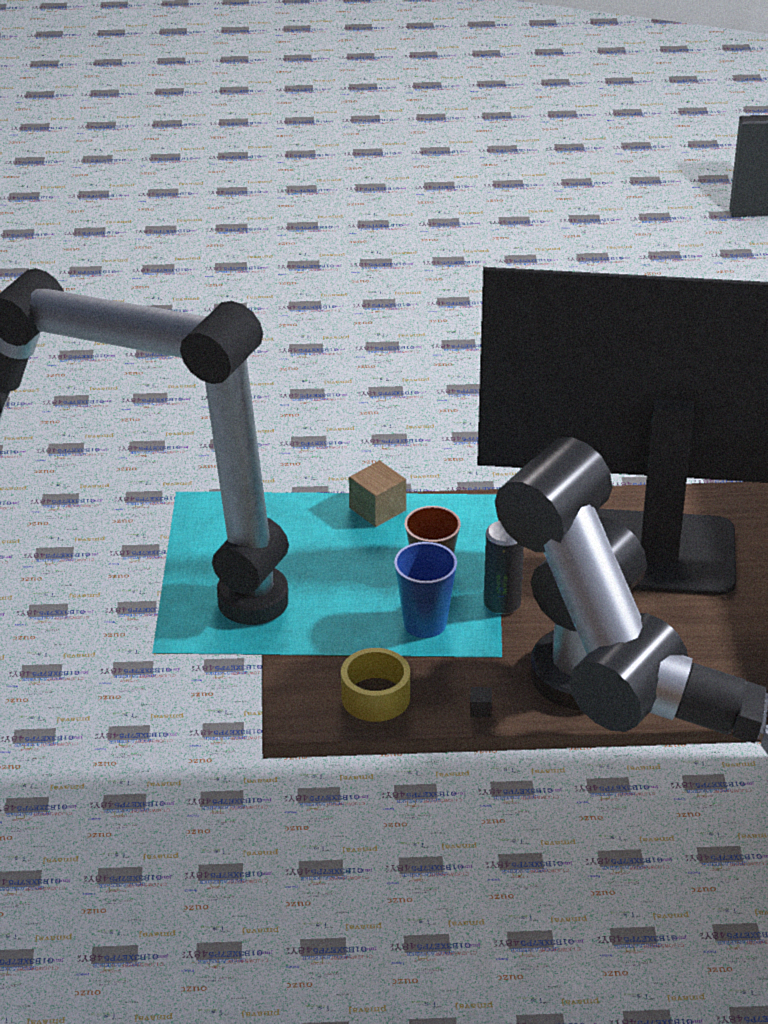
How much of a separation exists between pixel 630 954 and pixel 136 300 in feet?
6.625

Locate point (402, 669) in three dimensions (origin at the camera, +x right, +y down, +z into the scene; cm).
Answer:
(2.5, 21.1, 298.7)

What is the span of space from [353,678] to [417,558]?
196mm

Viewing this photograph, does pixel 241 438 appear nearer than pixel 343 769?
Yes

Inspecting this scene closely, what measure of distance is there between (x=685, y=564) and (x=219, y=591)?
668 mm

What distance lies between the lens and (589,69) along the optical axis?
18.460 ft

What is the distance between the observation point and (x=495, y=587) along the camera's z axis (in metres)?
3.095

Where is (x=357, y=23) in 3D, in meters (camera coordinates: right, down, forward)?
(-0.069, -1.275, 5.824)

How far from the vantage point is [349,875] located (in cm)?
355.9

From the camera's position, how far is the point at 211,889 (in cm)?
353.7

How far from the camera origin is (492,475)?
4.352 meters

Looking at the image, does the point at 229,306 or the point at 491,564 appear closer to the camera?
the point at 229,306

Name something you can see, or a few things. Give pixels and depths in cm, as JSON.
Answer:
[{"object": "cube", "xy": [377, 493], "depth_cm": 324.2}, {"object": "monitor", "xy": [633, 396], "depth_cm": 305.5}]

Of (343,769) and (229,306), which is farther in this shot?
(343,769)

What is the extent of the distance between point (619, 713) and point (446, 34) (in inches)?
131.13

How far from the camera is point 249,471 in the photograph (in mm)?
2975

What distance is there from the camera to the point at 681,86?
18.232 ft

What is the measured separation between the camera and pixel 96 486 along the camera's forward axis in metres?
4.330
